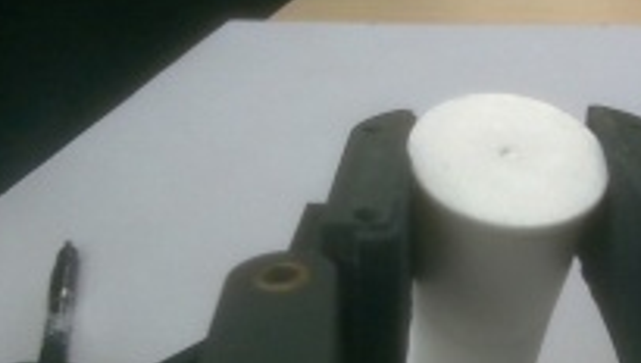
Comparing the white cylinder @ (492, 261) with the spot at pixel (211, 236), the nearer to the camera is the white cylinder @ (492, 261).
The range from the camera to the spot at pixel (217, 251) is 0.39 metres.
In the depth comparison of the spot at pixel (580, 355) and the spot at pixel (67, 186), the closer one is the spot at pixel (580, 355).
